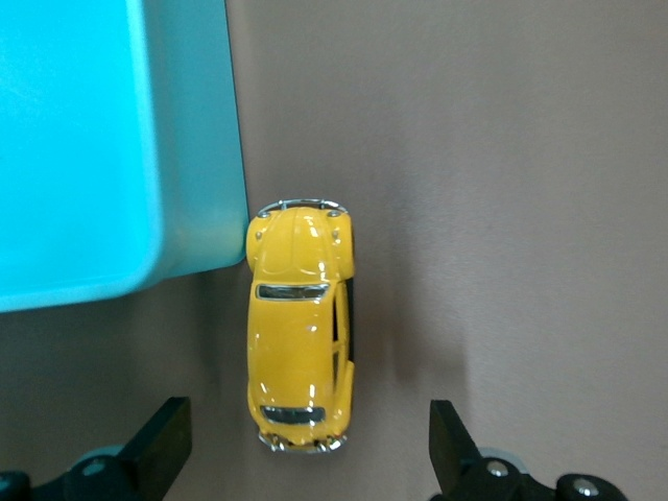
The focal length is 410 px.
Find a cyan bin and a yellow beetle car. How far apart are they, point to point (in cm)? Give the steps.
Cyan bin: at (94, 146), depth ≈ 20.7 cm
Yellow beetle car: at (301, 334), depth ≈ 16.2 cm
Gap across the image ≈ 14.1 cm
Depth gap = 20.7 − 16.2 = 4.5 cm
Total distance = √(gap across the image² + depth gap²) = √(14.1² + 4.5²) = 14.8 cm
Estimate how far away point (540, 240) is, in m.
0.188
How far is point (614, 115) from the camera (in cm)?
18.6
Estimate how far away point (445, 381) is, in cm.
19.1
